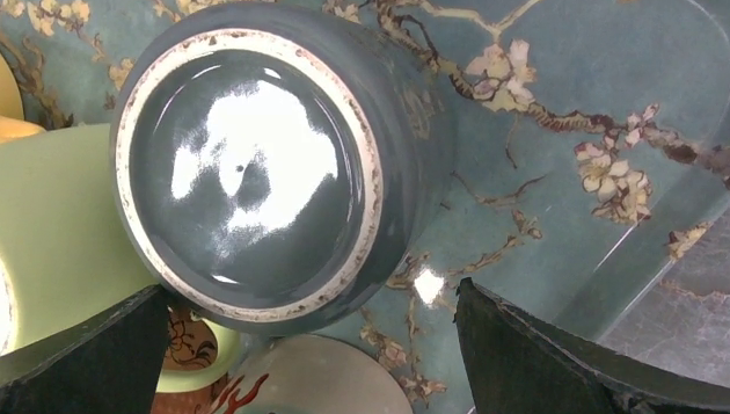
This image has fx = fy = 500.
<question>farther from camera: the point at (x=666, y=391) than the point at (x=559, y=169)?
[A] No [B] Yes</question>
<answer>A</answer>
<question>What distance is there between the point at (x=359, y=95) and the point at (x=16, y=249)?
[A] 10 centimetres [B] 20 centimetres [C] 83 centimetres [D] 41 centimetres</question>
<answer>A</answer>
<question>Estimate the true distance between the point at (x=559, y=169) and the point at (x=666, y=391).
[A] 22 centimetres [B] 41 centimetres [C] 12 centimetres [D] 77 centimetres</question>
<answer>C</answer>
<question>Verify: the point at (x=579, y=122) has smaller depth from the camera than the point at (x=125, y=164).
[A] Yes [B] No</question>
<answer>B</answer>
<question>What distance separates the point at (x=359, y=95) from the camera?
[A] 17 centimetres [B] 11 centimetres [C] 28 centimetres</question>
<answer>B</answer>
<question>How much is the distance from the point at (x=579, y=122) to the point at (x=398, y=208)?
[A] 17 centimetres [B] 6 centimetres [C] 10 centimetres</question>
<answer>C</answer>
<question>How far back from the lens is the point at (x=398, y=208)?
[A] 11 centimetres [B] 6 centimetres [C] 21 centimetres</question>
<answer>A</answer>
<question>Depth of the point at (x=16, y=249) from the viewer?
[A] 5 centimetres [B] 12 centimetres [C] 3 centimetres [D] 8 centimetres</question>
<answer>B</answer>
